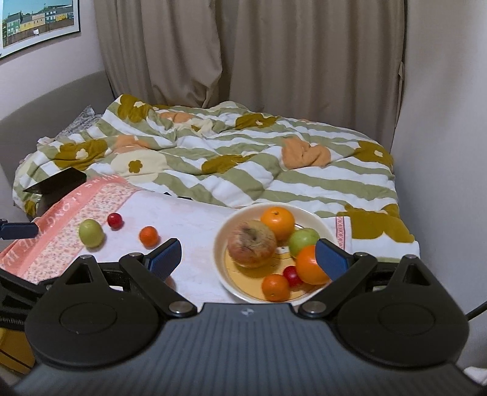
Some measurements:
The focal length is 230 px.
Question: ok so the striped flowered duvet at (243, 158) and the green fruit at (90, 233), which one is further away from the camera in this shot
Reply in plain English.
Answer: Seen from the camera, of the striped flowered duvet at (243, 158) and the green fruit at (90, 233) the further one is the striped flowered duvet.

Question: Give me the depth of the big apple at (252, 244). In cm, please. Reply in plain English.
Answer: From the lens, the big apple at (252, 244) is about 30.5 cm away.

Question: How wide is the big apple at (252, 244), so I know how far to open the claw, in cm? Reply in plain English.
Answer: The big apple at (252, 244) measures 6.5 cm across.

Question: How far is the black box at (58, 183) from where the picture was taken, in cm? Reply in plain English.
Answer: The black box at (58, 183) lies at roughly 76.2 cm from the camera.

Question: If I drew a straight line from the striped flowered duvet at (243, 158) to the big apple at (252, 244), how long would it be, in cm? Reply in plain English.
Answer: The segment joining the striped flowered duvet at (243, 158) and the big apple at (252, 244) has a length of 64.0 cm.

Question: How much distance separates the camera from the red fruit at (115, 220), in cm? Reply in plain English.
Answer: In camera coordinates, the red fruit at (115, 220) has a depth of 39.9 cm.

